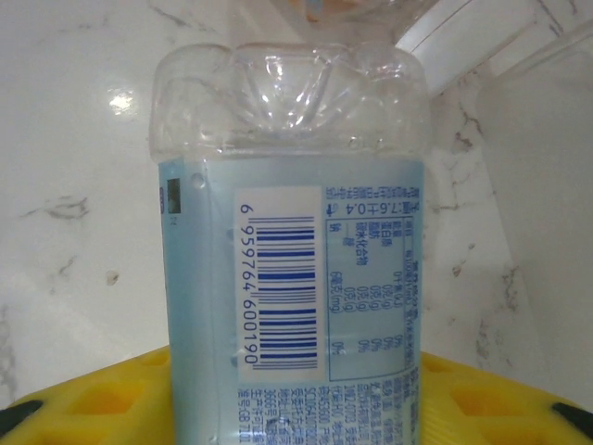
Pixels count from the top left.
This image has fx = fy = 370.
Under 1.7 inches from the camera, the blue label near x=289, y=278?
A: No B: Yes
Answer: A
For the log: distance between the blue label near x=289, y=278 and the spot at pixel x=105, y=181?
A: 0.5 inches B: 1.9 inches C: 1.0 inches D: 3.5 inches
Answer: D
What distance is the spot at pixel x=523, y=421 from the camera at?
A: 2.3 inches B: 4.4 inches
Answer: A
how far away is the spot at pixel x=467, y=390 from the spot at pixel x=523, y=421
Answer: 0.5 inches.
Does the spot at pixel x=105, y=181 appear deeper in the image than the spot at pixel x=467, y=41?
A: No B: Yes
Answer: B
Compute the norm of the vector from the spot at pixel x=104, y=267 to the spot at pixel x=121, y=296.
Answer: 0.4 inches.
